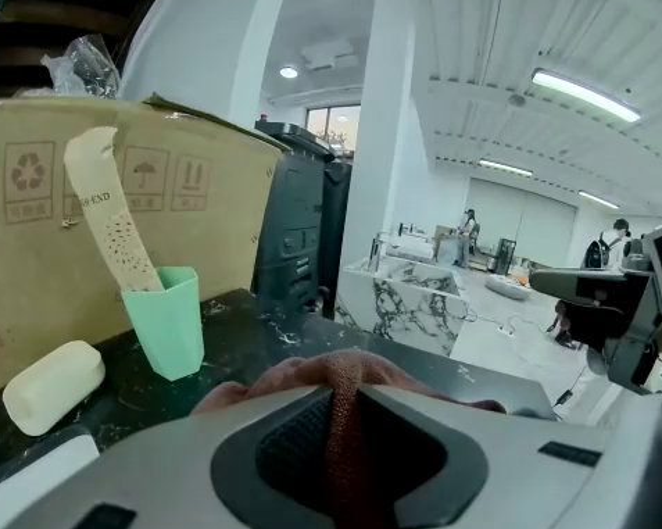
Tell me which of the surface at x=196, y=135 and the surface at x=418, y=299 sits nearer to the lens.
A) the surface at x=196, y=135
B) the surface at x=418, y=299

A

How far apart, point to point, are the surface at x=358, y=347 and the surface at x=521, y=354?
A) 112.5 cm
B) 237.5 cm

B

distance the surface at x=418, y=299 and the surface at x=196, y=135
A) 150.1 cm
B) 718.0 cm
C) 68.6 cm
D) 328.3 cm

C

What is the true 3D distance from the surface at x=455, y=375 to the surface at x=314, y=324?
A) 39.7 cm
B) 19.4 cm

B

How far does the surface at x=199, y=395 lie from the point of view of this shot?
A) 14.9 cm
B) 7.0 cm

A

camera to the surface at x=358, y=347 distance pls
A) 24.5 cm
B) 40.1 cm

A

